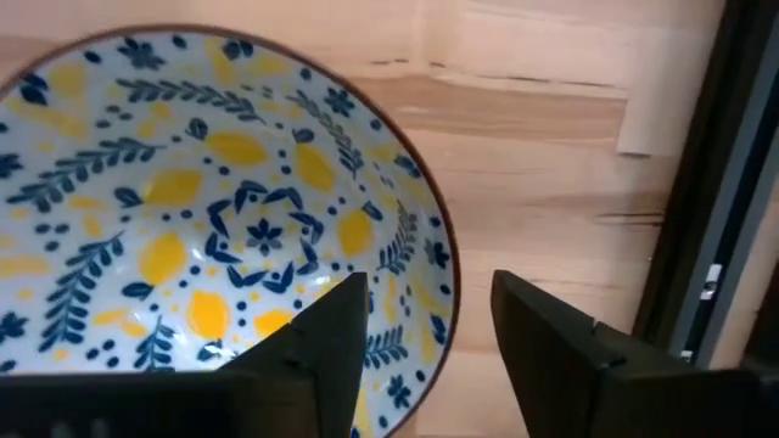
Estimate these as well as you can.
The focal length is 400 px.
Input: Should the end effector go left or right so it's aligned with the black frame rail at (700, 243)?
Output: right
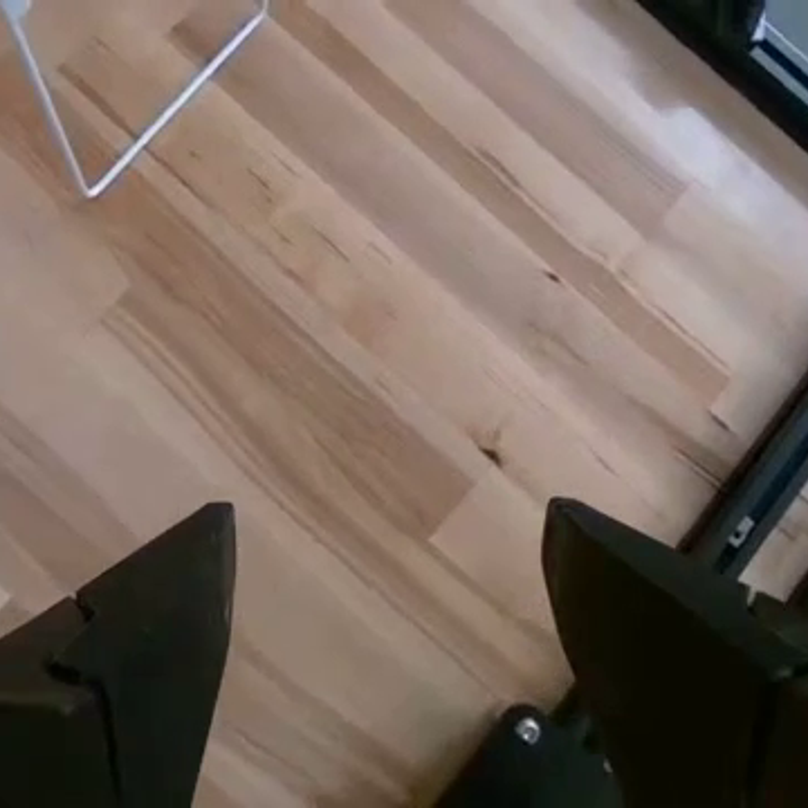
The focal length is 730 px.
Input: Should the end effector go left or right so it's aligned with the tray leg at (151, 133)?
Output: left
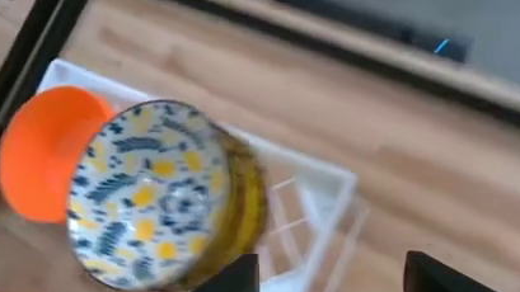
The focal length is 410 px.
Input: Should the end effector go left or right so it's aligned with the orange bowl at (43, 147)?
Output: left
